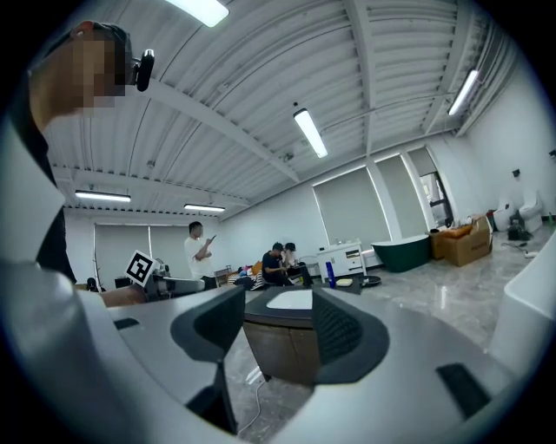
Q1. Can you estimate how far pixel (x=378, y=151) is from pixel (x=248, y=257)?
(A) 5.3 m (B) 11.5 m
A1. (A) 5.3 m

Q2. What is the distance between the camera and pixel (x=315, y=147)?
(A) 4.3 m (B) 0.5 m (C) 2.0 m (D) 1.0 m
A2. (C) 2.0 m

Q3. How much distance separates the camera from pixel (x=246, y=188)?
(A) 7.8 m (B) 3.6 m
A3. (B) 3.6 m

Q4. Which is the far one, pixel (x=262, y=152) or pixel (x=378, y=151)?
(A) pixel (x=378, y=151) (B) pixel (x=262, y=152)
A4. (A) pixel (x=378, y=151)

Q5. Tell me which of pixel (x=248, y=257) and pixel (x=215, y=193) sits nearer to the lens.
(A) pixel (x=248, y=257) (B) pixel (x=215, y=193)
A5. (B) pixel (x=215, y=193)

Q6. Estimate the distance between the camera and pixel (x=340, y=153).
(A) 8.7 m (B) 6.0 m (C) 2.9 m (D) 4.2 m
A6. (C) 2.9 m

